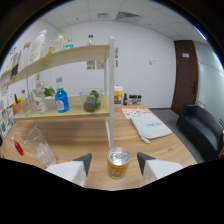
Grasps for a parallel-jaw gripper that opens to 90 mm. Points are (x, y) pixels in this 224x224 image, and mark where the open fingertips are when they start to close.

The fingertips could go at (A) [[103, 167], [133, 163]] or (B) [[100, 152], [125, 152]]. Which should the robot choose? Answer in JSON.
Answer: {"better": "A", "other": "slips"}

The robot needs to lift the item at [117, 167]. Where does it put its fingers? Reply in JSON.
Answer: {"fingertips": [[102, 161], [133, 163]]}

